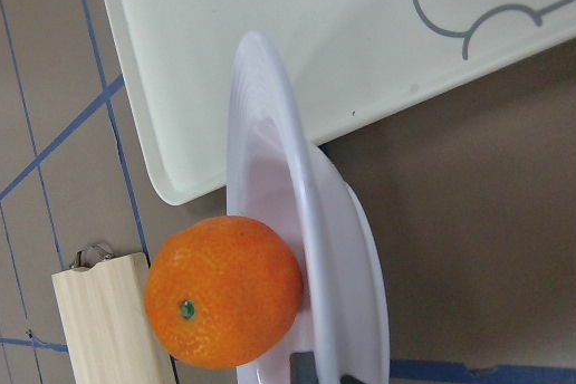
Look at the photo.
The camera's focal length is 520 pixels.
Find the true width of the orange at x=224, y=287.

64 mm

